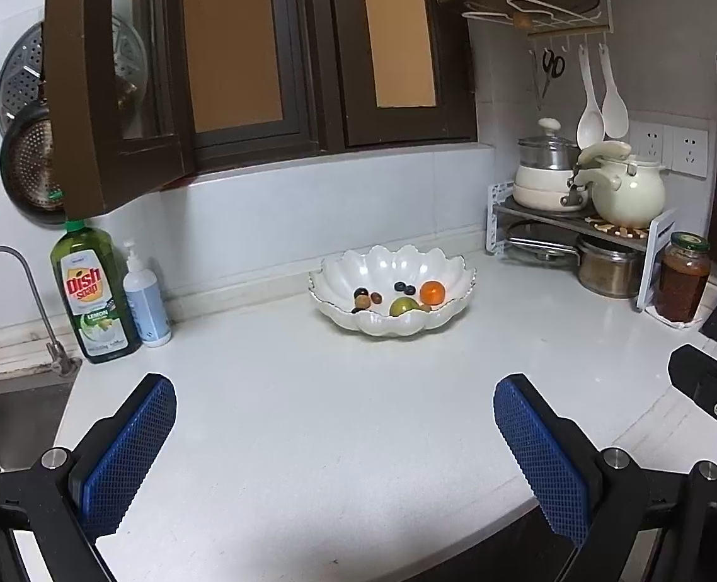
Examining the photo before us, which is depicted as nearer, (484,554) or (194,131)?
(484,554)

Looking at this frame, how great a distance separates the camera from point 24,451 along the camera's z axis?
36.8 cm

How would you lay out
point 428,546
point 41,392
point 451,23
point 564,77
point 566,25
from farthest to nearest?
1. point 451,23
2. point 564,77
3. point 566,25
4. point 41,392
5. point 428,546

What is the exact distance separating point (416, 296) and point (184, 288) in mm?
433

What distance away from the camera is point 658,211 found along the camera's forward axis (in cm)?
55.0

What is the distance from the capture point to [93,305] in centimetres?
51.2

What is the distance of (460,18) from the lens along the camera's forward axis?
2.473 ft

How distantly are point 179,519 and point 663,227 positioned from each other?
0.805 metres

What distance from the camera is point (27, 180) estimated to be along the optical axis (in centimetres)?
45.0

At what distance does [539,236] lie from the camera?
0.884 metres

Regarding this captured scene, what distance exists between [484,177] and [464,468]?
2.307 ft

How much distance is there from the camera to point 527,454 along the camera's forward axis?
9.0 cm

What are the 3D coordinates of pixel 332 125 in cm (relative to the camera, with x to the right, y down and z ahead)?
(-5.0, -34.0, 74.7)

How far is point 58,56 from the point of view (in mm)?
258

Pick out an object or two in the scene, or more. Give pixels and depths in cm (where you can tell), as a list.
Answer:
- open window sash [99,46]
- white scalloped bowl [449,272]: 69.4 cm
- jar [682,275]
- green dish soap bottle [89,294]: 50.4 cm
- white pump bottle [144,301]: 56.2 cm
- green fruit [403,306]

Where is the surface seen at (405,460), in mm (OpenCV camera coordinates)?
(50, 176, 373)

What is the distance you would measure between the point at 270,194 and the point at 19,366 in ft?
2.048

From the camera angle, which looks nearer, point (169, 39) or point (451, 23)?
point (169, 39)
